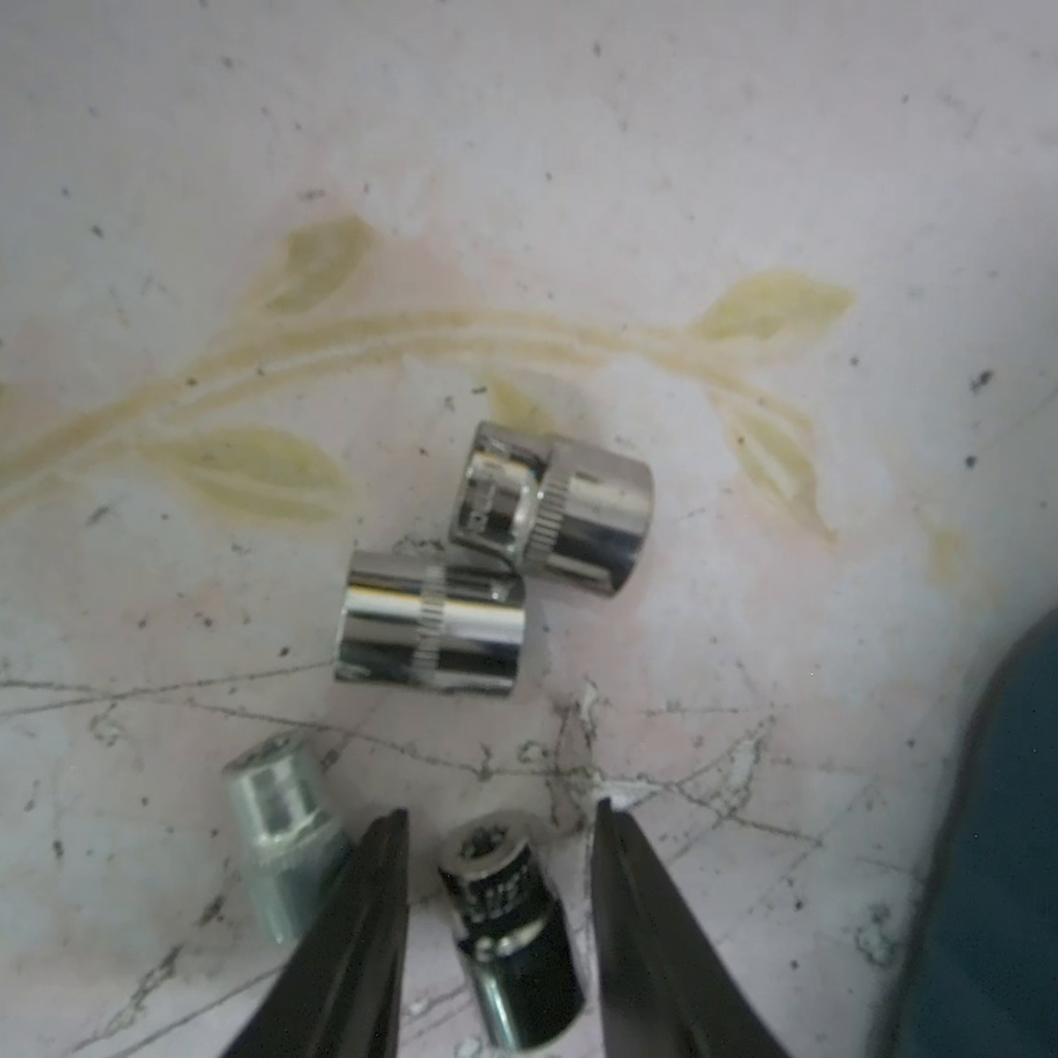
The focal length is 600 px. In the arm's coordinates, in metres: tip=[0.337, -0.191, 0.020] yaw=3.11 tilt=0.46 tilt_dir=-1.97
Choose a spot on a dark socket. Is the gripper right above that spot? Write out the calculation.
Dark socket: pixel (512, 927)
Going straight down, the gripper lands at: (502, 851)
Offset right in the image ≈ 0.000 m
Offset up in the image ≈ -0.008 m
Image right, in the arm's axes = (cos(yaw), sin(yaw)) = (cos(3.11), sin(3.11)) = (-1.000, 0.032)
Image up, in the arm's axes = (-sin(yaw), cos(yaw)) = (-0.032, -1.000)
Move = offset right × image right + offset up × image up = 0.000 × (-1.000, 0.032) + (-0.008) × (-0.032, -1.000) = (0.000, 0.008) m
Goal = tip + move = (0.337, -0.191) + (0.000, 0.008) = (0.337, -0.183) m
Distance to move = √(0.000² + 0.008²) = 0.008 m
Lined up (within 0.02 m)? 0.008 < 0.02, so yes
